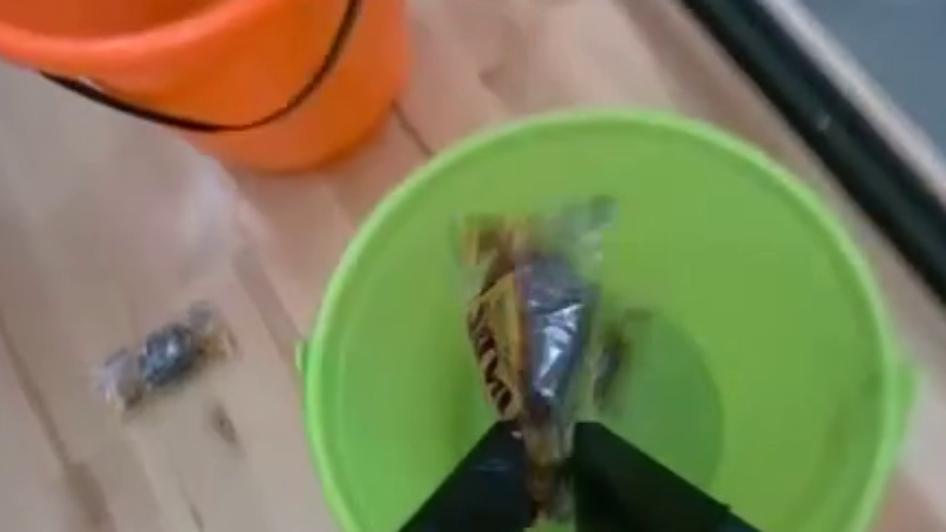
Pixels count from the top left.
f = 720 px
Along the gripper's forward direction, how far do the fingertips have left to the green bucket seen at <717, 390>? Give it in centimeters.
16.0
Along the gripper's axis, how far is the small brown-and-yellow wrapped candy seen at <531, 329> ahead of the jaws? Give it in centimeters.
0.7
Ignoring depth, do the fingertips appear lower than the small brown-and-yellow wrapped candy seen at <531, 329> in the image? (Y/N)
Y
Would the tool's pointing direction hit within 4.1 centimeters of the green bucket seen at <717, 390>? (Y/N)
N
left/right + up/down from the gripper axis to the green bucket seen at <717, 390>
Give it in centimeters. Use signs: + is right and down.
(7.7, 6.0)
